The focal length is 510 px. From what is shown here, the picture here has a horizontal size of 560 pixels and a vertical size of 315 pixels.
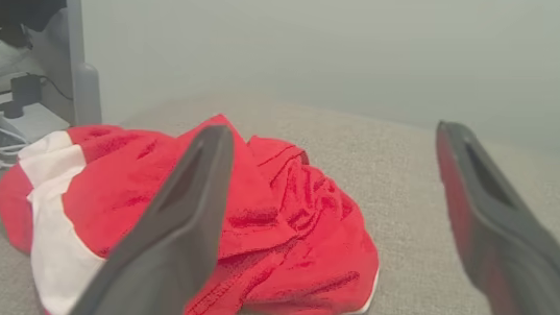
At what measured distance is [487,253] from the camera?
0.078m

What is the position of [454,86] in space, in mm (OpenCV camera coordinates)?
(221, -90, 622)

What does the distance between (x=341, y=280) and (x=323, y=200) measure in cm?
5.5

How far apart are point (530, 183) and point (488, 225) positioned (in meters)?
0.381

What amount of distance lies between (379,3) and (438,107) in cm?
16.1

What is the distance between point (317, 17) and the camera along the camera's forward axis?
64.0 centimetres

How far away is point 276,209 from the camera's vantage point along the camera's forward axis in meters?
0.288

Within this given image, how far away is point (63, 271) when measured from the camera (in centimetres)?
27.1

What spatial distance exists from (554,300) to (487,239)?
0.014 m

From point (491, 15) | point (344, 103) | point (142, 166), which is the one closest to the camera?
point (142, 166)

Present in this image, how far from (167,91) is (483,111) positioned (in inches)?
18.13

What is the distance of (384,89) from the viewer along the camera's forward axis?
65.9cm

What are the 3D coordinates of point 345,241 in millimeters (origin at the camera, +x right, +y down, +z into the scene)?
(38, 47, 296)

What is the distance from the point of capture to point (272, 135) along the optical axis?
468mm

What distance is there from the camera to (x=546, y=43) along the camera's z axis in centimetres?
55.6

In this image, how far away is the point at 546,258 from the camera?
2.78 inches

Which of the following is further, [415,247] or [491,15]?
[491,15]

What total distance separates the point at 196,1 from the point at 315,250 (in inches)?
19.87

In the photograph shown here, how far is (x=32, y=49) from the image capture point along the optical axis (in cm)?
109.5

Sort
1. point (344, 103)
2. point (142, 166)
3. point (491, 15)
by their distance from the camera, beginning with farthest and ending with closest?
point (344, 103), point (491, 15), point (142, 166)

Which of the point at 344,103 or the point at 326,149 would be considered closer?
the point at 326,149

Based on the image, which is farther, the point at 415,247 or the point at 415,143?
the point at 415,143

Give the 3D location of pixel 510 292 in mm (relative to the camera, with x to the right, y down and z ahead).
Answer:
(33, 19, 71)
